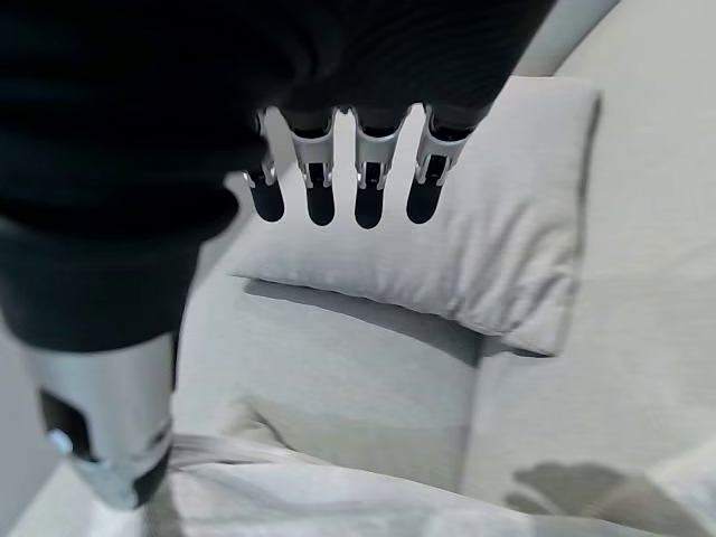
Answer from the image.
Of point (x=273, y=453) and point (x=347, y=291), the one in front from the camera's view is point (x=273, y=453).
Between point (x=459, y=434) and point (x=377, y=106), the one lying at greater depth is point (x=459, y=434).
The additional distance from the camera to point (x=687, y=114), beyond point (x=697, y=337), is 8.0 centimeters.
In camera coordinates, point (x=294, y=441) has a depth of 38.5 centimeters.
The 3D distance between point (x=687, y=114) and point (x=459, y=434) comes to 37.0 centimeters.
